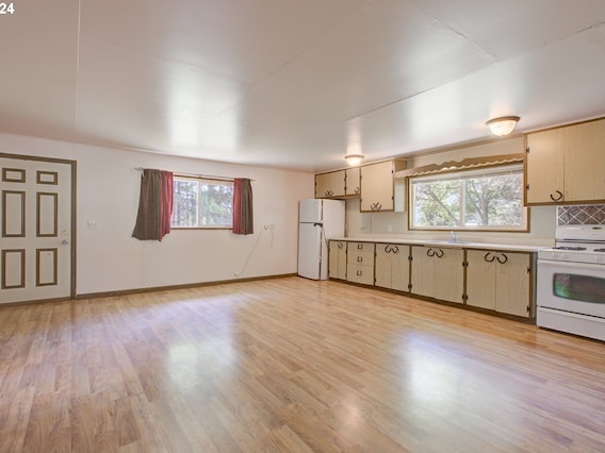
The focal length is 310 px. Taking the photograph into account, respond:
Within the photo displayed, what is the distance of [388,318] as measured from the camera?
12.8 feet

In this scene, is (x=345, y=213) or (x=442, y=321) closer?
(x=442, y=321)

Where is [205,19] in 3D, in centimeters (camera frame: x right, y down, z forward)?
(-55, -117, 178)

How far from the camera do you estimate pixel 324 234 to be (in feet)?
21.4

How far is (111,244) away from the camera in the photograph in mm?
4981

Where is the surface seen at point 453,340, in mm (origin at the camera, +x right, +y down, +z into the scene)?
(1534, 1165, 3160)

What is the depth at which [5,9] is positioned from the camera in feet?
5.73

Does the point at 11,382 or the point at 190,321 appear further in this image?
the point at 190,321

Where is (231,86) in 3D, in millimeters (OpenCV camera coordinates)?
(-603, -1196, 2683)

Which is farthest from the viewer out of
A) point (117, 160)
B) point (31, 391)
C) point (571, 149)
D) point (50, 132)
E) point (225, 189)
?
point (225, 189)

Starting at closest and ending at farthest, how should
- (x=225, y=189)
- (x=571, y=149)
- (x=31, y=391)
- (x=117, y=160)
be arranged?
1. (x=31, y=391)
2. (x=571, y=149)
3. (x=117, y=160)
4. (x=225, y=189)

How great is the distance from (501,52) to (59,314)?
536 cm

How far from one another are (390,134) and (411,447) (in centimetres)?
342

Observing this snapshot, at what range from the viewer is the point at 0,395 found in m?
2.16

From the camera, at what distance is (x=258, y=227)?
255 inches

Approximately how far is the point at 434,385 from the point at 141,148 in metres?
5.05

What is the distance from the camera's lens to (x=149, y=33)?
1.92 meters

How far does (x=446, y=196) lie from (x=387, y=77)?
10.6 feet

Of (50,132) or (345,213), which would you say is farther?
(345,213)

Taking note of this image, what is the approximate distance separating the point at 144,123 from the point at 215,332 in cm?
256

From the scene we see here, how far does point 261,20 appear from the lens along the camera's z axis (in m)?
1.79

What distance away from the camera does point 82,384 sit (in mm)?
2314

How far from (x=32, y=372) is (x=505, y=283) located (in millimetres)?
4855
